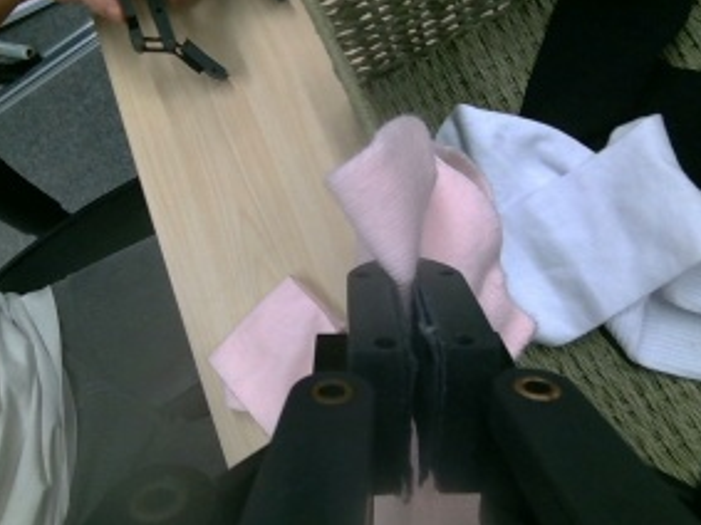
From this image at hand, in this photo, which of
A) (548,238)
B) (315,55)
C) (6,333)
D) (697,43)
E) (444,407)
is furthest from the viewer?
(6,333)

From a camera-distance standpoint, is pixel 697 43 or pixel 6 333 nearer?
pixel 697 43

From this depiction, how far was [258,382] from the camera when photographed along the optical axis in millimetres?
344

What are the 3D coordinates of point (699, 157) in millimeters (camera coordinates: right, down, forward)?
(203, -61, 311)

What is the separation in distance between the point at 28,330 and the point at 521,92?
1.547 feet

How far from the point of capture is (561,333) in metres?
0.30

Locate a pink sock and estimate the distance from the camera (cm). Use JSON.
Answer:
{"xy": [412, 231], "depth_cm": 11.8}

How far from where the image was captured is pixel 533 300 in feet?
1.01

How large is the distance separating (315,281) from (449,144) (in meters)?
0.13

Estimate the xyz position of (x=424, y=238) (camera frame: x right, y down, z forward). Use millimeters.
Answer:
(18, -6, 134)

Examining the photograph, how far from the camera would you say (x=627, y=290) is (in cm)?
28.6

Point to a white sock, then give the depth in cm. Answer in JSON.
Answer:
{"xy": [650, 258], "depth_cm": 28.0}

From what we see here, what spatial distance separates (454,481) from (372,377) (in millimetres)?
20

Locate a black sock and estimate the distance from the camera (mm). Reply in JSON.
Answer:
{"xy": [625, 60], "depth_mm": 320}

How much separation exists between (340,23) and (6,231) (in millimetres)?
1376

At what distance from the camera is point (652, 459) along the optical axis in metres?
0.29

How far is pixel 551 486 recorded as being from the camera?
55mm

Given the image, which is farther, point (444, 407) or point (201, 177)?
point (201, 177)

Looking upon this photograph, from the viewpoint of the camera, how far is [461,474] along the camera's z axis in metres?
0.08

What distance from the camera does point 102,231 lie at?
2.098 ft
